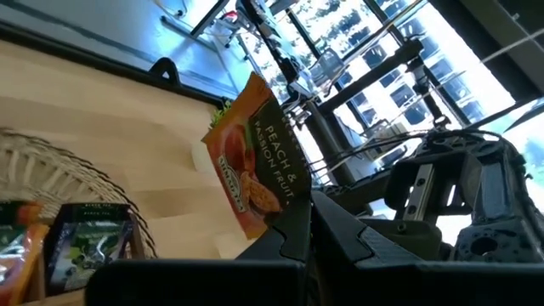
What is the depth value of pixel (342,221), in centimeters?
The distance between the lens and pixel (342,221) is 7.7 cm.
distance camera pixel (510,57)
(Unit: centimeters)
The estimated depth of pixel (510,57) from the camera is 326.6 cm.
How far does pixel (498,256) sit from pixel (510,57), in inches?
Pixel (510,57) and pixel (498,256) sit about 167.3 in from each other.
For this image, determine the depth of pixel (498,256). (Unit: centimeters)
The range from the camera to pixel (498,256) is 20.4 cm.
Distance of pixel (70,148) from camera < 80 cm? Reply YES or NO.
YES
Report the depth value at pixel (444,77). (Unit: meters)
Looking through the camera, pixel (444,77) is about 3.673 m away.
